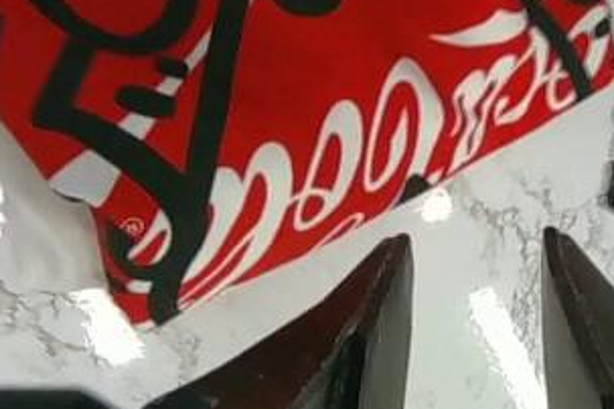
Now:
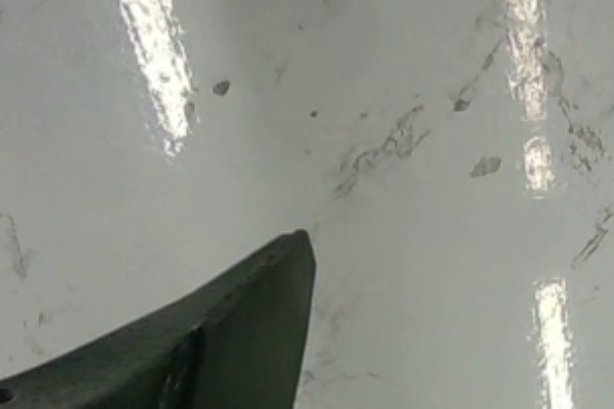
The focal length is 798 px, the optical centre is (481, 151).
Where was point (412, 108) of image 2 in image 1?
out of view
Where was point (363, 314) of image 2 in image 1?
out of view
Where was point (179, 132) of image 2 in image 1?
out of view
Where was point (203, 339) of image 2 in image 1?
on the gripper
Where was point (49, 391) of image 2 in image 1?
on the gripper
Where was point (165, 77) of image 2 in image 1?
out of view
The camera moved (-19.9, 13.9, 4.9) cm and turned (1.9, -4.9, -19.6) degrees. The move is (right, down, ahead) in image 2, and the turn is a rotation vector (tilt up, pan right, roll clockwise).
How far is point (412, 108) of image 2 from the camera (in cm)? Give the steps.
Same point in image 1: out of view, so can't triangulate
Depth ≈ 24.6 cm
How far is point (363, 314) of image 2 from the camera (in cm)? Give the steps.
Same point in image 1: out of view, so can't triangulate
Depth ≈ 27.5 cm
